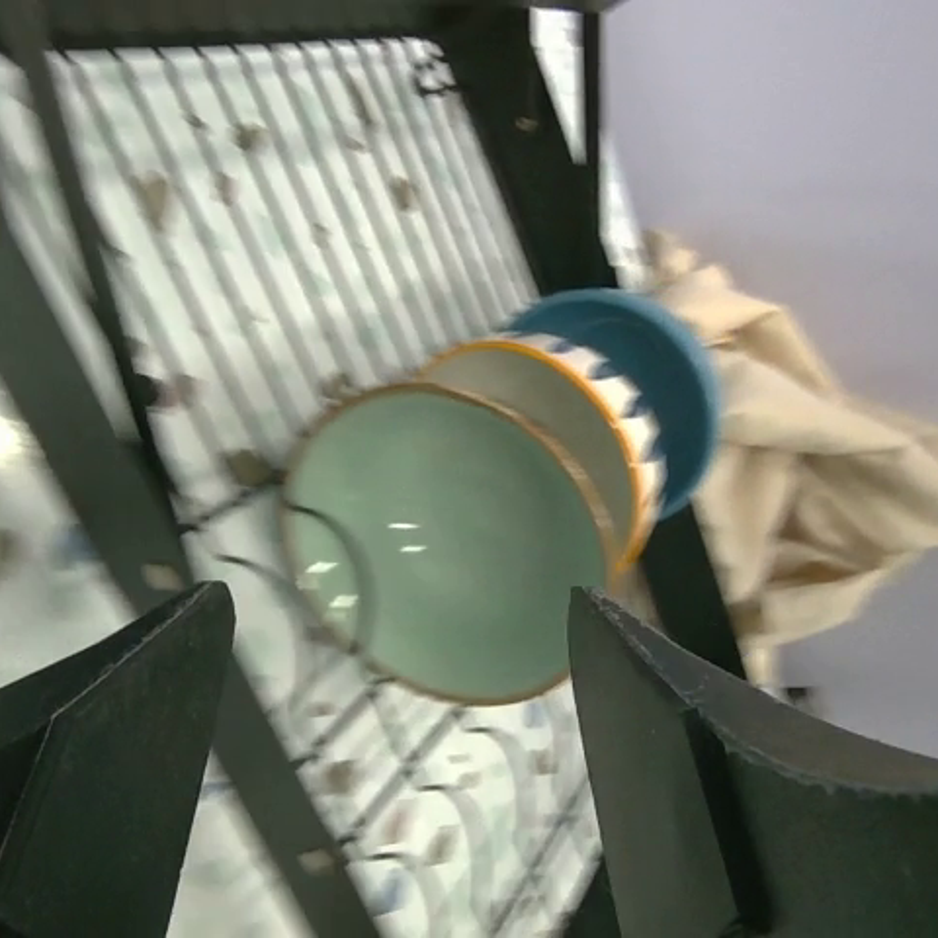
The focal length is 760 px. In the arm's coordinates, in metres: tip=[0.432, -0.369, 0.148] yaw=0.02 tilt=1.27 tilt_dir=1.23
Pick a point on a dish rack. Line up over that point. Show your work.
Dish rack: at (204, 219)
Where the gripper would land: (81, 628)
Gap right in the image ~ 0.025 m
Gap up in the image ~ 0.153 m
Image right, in the arm's axes = (cos(yaw), sin(yaw)) = (cos(0.02), sin(0.02)) = (1.000, 0.020)
Image up, in the arm's axes = (-sin(yaw), cos(yaw)) = (-0.020, 1.000)
Move = gap right * image right + gap up * image up = 0.025 * (1.000, 0.020) + 0.153 * (-0.020, 1.000) = (0.022, 0.153) m
Goal = tip + move = (0.432, -0.369) + (0.022, 0.153) = (0.454, -0.216) m
Length of the move = sqrt(0.022**2 + 0.153**2) = 0.155 m
Already lined up (within 0.02 m)? 0.155 >= 0.02, so no
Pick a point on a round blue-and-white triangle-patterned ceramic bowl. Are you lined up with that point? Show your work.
Round blue-and-white triangle-patterned ceramic bowl: at (552, 380)
Where the gripper would land: (81, 628)
Gap right in the image ~ 0.105 m
Gap up in the image ~ 0.085 m
Image right, in the arm's axes = (cos(yaw), sin(yaw)) = (cos(0.02), sin(0.02)) = (1.000, 0.020)
Image up, in the arm's axes = (-sin(yaw), cos(yaw)) = (-0.020, 1.000)
Move = gap right * image right + gap up * image up = 0.105 * (1.000, 0.020) + 0.085 * (-0.020, 1.000) = (0.103, 0.087) m
Goal = tip + move = (0.432, -0.369) + (0.103, 0.087) = (0.535, -0.282) m
Length of the move = sqrt(0.103**2 + 0.087**2) = 0.135 m
Lined up (within 0.02 m)? 0.135 >= 0.02, so no
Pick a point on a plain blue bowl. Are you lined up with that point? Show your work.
Plain blue bowl: at (647, 342)
Where the gripper would land: (81, 628)
Gap right in the image ~ 0.177 m
Gap up in the image ~ 0.123 m
Image right, in the arm's axes = (cos(yaw), sin(yaw)) = (cos(0.02), sin(0.02)) = (1.000, 0.020)
Image up, in the arm's axes = (-sin(yaw), cos(yaw)) = (-0.020, 1.000)
Move = gap right * image right + gap up * image up = 0.177 * (1.000, 0.020) + 0.123 * (-0.020, 1.000) = (0.175, 0.127) m
Goal = tip + move = (0.432, -0.369) + (0.175, 0.127) = (0.607, -0.242) m
Length of the move = sqrt(0.175**2 + 0.127**2) = 0.216 m
Lined up (within 0.02 m)? 0.216 >= 0.02, so no
